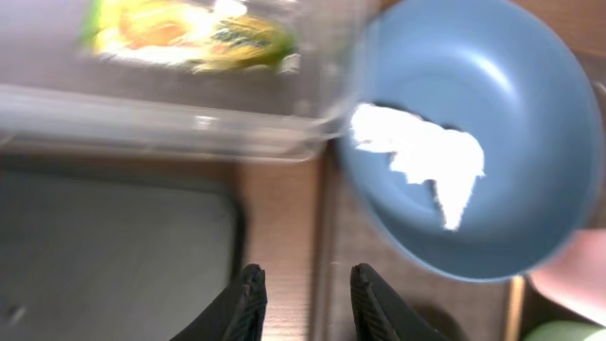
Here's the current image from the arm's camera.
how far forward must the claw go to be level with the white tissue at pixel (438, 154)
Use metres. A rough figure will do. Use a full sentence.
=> To be level with the white tissue at pixel (438, 154), the gripper must still advance 0.14 m.
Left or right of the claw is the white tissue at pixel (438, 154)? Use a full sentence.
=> Relative to my fingers, the white tissue at pixel (438, 154) is on my right.
